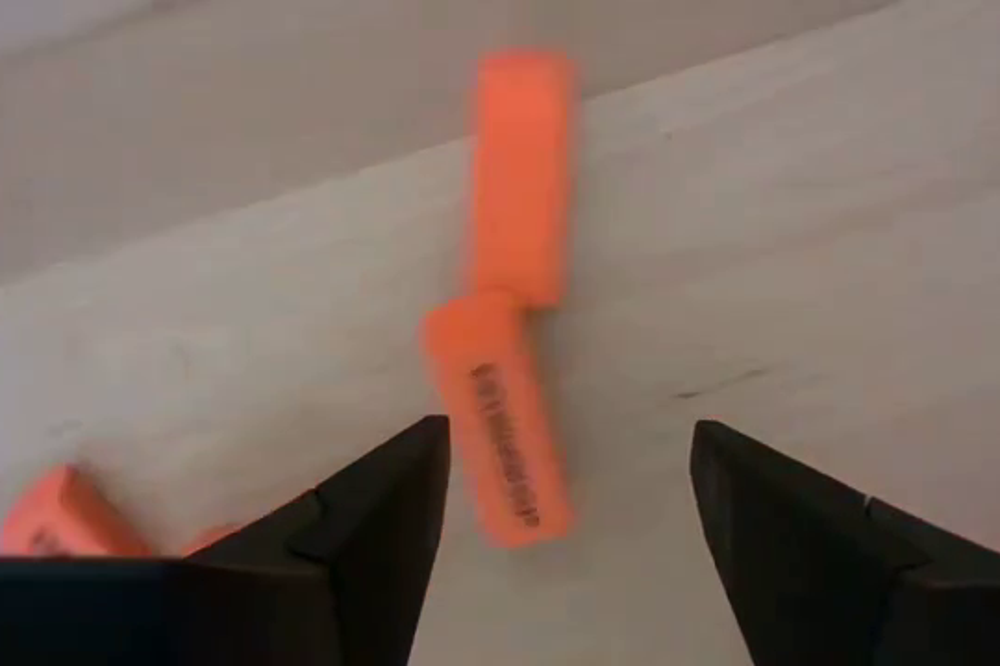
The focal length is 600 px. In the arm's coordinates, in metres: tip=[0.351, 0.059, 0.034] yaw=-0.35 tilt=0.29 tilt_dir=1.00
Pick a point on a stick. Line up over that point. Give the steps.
Stick: pixel (502, 441)
Where the gripper would land: (551, 417)
Gap right in the image ≈ -0.011 m
Gap up in the image ≈ -0.005 m
Image right, in the arm's axes = (cos(yaw), sin(yaw)) = (cos(-0.35), sin(-0.35)) = (0.939, -0.343)
Image up, in the arm's axes = (-sin(yaw), cos(yaw)) = (0.343, 0.939)
Move = gap right · image right + gap up · image up = -0.011 · (0.939, -0.343) + (-0.005) · (0.343, 0.939) = (-0.012, -0.001) m
Target = tip + move = (0.351, 0.059) + (-0.012, -0.001) = (0.339, 0.058) m
Distance to move = √((-0.012)² + (-0.001)²) = 0.012 m
Lined up already (within 0.02 m)? 0.012 < 0.02, so yes
